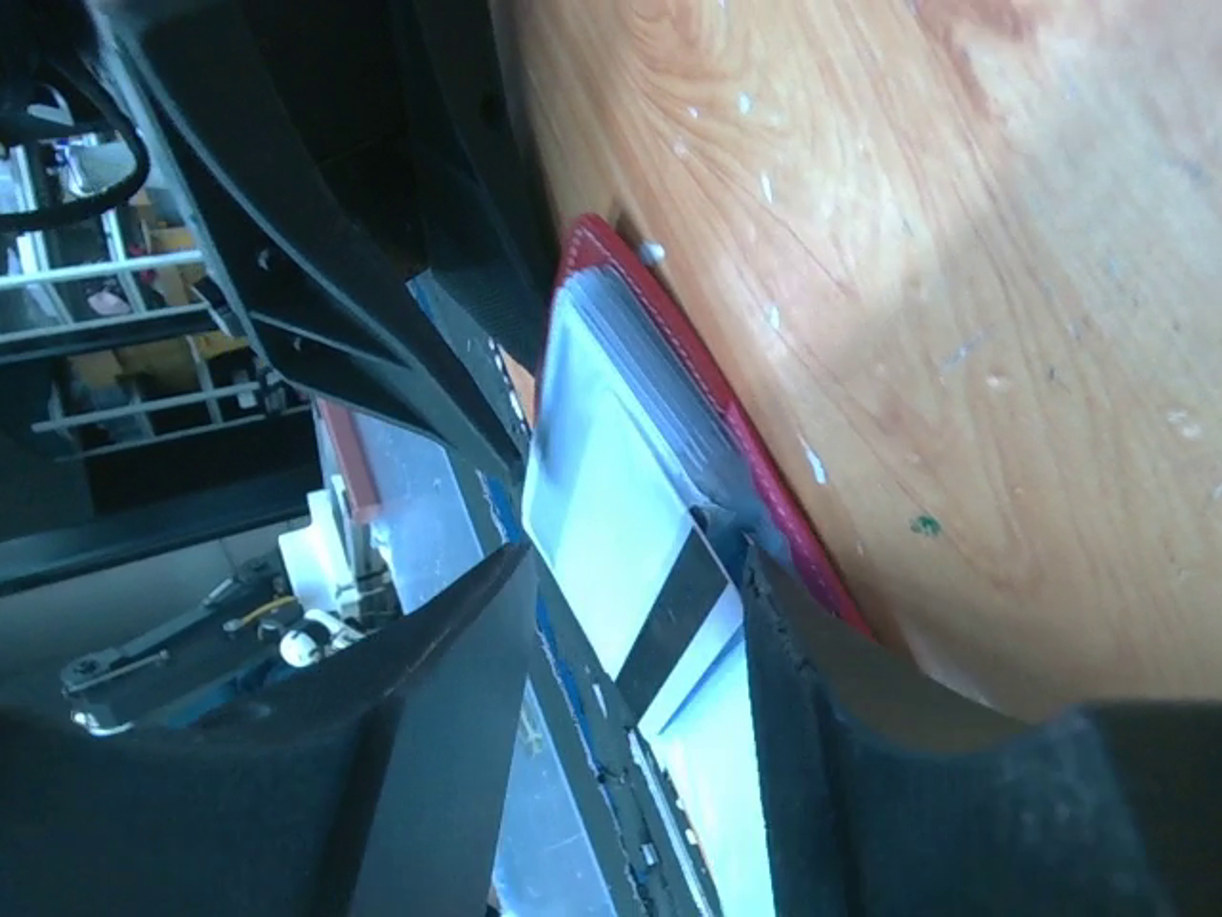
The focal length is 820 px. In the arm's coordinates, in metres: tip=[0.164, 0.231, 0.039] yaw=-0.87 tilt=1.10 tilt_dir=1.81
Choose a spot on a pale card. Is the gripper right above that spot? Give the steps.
Pale card: pixel (680, 608)
Going straight down, the gripper lands at: (703, 539)
Error right in the picture ≈ -0.009 m
Error up in the picture ≈ -0.021 m
Picture right, in the arm's axes = (cos(yaw), sin(yaw)) = (cos(-0.87), sin(-0.87)) = (0.645, -0.764)
Picture up, in the arm's axes = (-sin(yaw), cos(yaw)) = (0.764, 0.645)
Move = error right · picture right + error up · picture up = -0.009 · (0.645, -0.764) + (-0.021) · (0.764, 0.645) = (-0.022, -0.007) m
Goal = tip + move = (0.164, 0.231) + (-0.022, -0.007) = (0.142, 0.224) m
Length of the move = √((-0.022)² + (-0.007)²) = 0.023 m
Lined up (within 0.02 m)? 0.023 ≥ 0.02, so no
